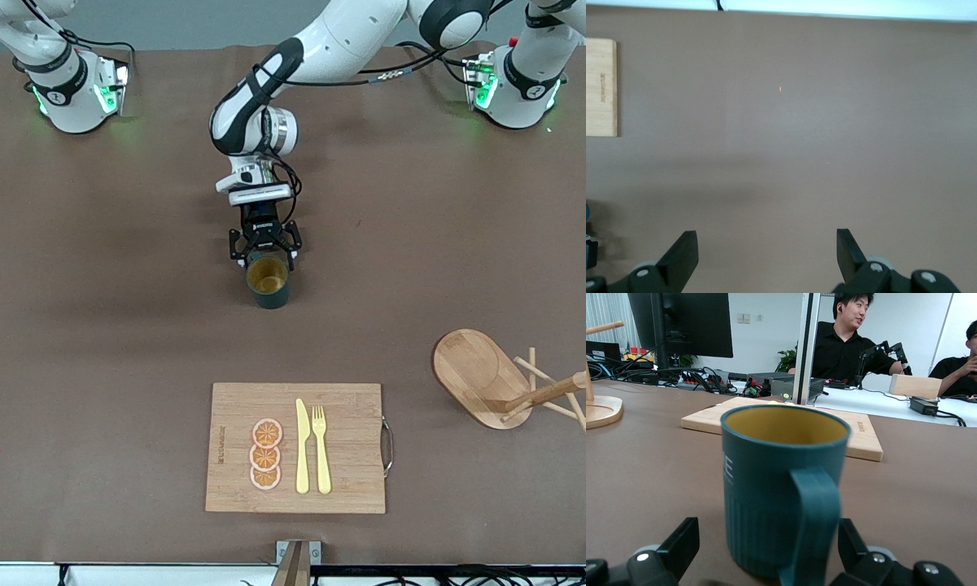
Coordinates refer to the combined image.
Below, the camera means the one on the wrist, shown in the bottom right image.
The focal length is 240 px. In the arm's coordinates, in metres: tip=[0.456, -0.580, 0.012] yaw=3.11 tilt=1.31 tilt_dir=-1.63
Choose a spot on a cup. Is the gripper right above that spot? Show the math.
Cup: pixel (778, 488)
Where the gripper would land: (766, 552)
Offset right in the image ≈ 0.003 m
Offset up in the image ≈ -0.030 m, after correcting for the viewing angle (in raw pixels, the point is above the landing spot)
Image right, in the arm's axes = (cos(yaw), sin(yaw)) = (cos(3.11), sin(3.11)) = (-1.000, 0.032)
Image up, in the arm's axes = (-sin(yaw), cos(yaw)) = (-0.032, -1.000)
Move = offset right * image right + offset up * image up = 0.003 * (-1.000, 0.032) + (-0.030) * (-0.032, -1.000) = (-0.002, 0.030) m
New position = tip + move = (0.456, -0.580) + (-0.002, 0.030) = (0.454, -0.550) m
Length of the move = sqrt((-0.002)^2 + 0.030^2) = 0.030 m
Lined up (within 0.02 m)? 0.030 >= 0.02, so no
